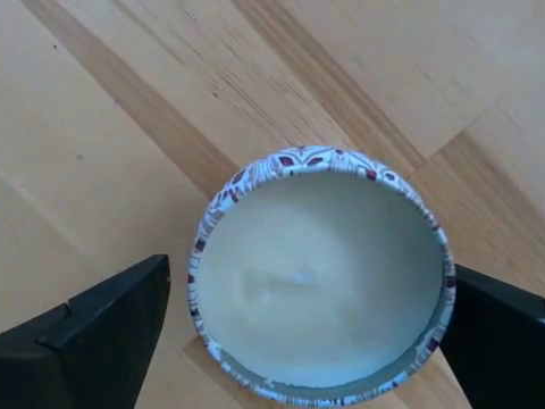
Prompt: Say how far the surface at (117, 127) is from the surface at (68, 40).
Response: That's roughly 2.8 centimetres.

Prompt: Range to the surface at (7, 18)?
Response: Somewhere near 10.4 centimetres.

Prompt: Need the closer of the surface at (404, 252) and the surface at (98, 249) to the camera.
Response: I'd say the surface at (404, 252).

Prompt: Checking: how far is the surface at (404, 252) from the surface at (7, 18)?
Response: Best guess: 12.8 centimetres.

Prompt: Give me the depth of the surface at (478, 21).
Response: I'd estimate 10.1 centimetres.

